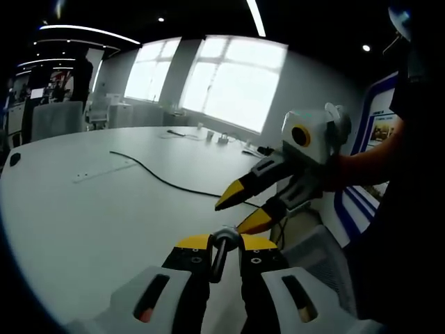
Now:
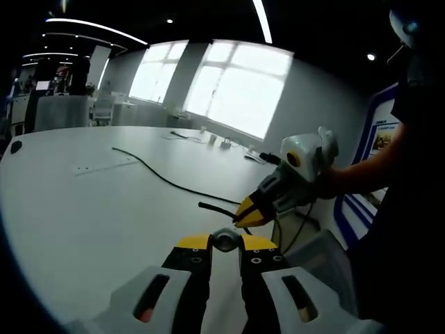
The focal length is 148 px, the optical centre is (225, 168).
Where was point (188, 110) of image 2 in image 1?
[184, 107]
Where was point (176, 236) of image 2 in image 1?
[176, 237]
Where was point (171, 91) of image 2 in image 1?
[166, 89]
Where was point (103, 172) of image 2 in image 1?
[103, 178]
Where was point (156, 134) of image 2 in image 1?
[153, 134]
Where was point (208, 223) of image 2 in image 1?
[208, 223]
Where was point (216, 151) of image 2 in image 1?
[214, 147]
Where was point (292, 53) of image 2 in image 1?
[286, 45]
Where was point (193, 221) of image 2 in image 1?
[192, 221]
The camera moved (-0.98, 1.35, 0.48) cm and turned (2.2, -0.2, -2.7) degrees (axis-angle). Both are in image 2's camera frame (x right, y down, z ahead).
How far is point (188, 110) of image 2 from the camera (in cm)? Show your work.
In image 1: (184, 107)
Lens distortion: too large to triangulate
Estimated depth ≈ 286.6 cm
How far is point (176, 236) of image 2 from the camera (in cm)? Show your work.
In image 1: (176, 237)
Lens distortion: too large to triangulate
Estimated depth ≈ 29.5 cm
